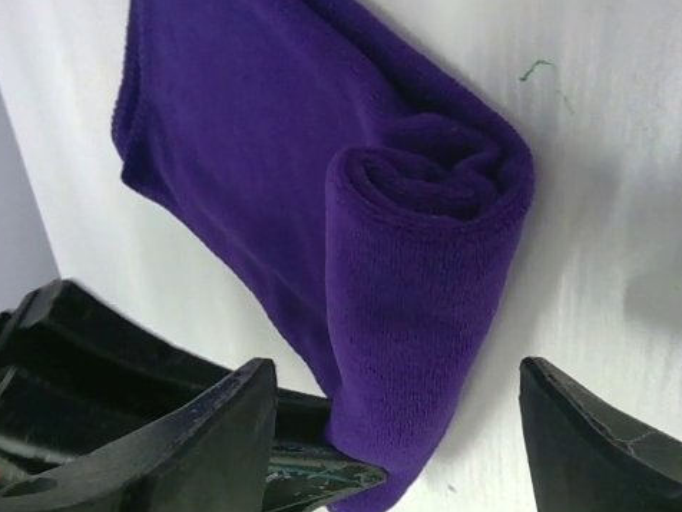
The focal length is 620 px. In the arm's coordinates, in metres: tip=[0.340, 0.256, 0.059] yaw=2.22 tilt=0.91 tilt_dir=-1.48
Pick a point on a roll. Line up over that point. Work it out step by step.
Roll: at (397, 372)
Where the gripper would land: (494, 320)
Error right in the image: about -0.019 m
Error up in the image: about -0.017 m
Image right, in the arm's axes = (cos(yaw), sin(yaw)) = (cos(2.22), sin(2.22)) = (-0.605, 0.797)
Image up, in the arm's axes = (-sin(yaw), cos(yaw)) = (-0.797, -0.605)
Move = error right * image right + error up * image up = -0.019 * (-0.605, 0.797) + (-0.017) * (-0.797, -0.605) = (0.025, -0.005) m
Target = tip + move = (0.340, 0.256) + (0.025, -0.005) = (0.365, 0.251) m
Length of the move = sqrt(0.025^2 + (-0.005)^2) = 0.025 m
Lined up to begin with (within 0.02 m)? 0.025 >= 0.02, so no
